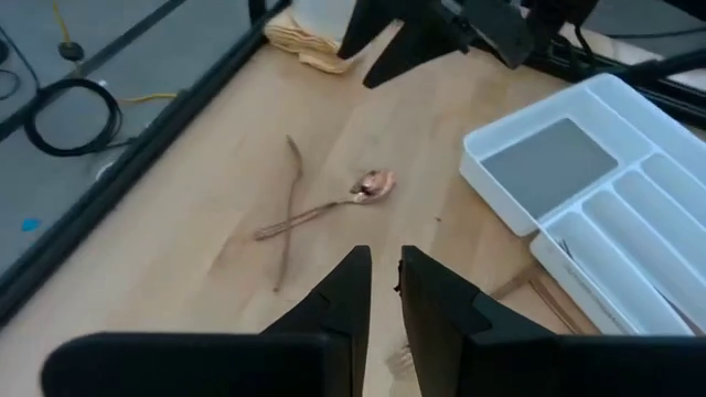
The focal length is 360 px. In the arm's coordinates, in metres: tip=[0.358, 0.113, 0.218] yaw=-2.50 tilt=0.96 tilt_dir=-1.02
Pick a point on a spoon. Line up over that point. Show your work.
Spoon: pixel (375, 186)
Where the gripper would land: (331, 379)
Offset right in the picture: about 0.038 m
Offset up in the picture: about 0.189 m
Picture right, in the arm's axes = (cos(yaw), sin(yaw)) = (cos(-2.50), sin(-2.50)) = (-0.801, -0.598)
Picture up, in the arm's axes = (-sin(yaw), cos(yaw)) = (0.598, -0.801)
Move = offset right * picture right + offset up * picture up = 0.038 * (-0.801, -0.598) + 0.189 * (0.598, -0.801) = (0.083, -0.174) m
New position = tip + move = (0.358, 0.113) + (0.083, -0.174) = (0.441, -0.061) m
Distance to move = sqrt(0.083^2 + (-0.174)^2) = 0.193 m
Lined up before moving (within 0.02 m)? 0.193 >= 0.02, so no
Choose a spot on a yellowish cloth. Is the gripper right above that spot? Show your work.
Yellowish cloth: pixel (314, 34)
Where the gripper would land: (331, 379)
Offset right in the picture: about -0.045 m
Offset up in the picture: about 0.404 m
Picture right, in the arm's axes = (cos(yaw), sin(yaw)) = (cos(-2.50), sin(-2.50)) = (-0.801, -0.598)
Picture up, in the arm's axes = (-sin(yaw), cos(yaw)) = (0.598, -0.801)
Move = offset right * picture right + offset up * picture up = -0.045 * (-0.801, -0.598) + 0.404 * (0.598, -0.801) = (0.278, -0.297) m
New position = tip + move = (0.358, 0.113) + (0.278, -0.297) = (0.636, -0.184) m
Distance to move = sqrt(0.278^2 + (-0.297)^2) = 0.407 m
Lined up (within 0.02 m)? 0.407 >= 0.02, so no
